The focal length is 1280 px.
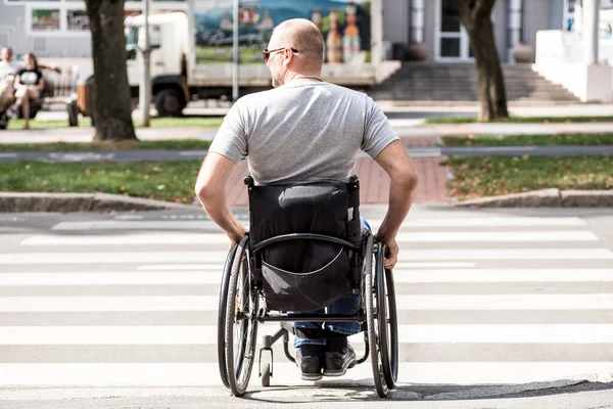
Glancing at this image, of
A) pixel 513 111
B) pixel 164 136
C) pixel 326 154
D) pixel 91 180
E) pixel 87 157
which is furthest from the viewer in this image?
pixel 513 111

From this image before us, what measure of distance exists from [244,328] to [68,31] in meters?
36.8

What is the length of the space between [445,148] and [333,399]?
43.0ft

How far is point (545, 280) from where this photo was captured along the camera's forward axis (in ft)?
29.2

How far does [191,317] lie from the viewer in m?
7.79

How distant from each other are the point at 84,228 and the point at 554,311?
5.65 m

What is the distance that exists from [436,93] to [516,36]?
763cm

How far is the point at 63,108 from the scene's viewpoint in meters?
36.6

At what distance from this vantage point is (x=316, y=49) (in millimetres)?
5363

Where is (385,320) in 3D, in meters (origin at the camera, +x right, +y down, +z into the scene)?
(0.32, 0.47, 5.20)

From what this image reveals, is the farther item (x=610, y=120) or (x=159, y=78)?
(x=159, y=78)

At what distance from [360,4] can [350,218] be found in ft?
89.0

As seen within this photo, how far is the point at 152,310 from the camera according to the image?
8.05 meters

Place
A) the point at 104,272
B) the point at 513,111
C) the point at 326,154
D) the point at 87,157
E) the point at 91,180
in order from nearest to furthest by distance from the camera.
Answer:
1. the point at 326,154
2. the point at 104,272
3. the point at 91,180
4. the point at 87,157
5. the point at 513,111

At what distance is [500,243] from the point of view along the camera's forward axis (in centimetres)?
1072

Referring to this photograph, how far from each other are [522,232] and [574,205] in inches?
82.7

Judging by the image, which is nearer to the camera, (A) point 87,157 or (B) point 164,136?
(A) point 87,157

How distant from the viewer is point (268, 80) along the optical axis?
31.9 meters

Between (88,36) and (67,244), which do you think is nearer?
(67,244)

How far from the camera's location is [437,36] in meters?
42.4

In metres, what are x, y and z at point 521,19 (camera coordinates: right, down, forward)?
(7.13, -6.12, 42.38)

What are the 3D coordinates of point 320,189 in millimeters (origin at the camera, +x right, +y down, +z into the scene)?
(56, -60, 5191)

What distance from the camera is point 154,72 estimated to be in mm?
32125
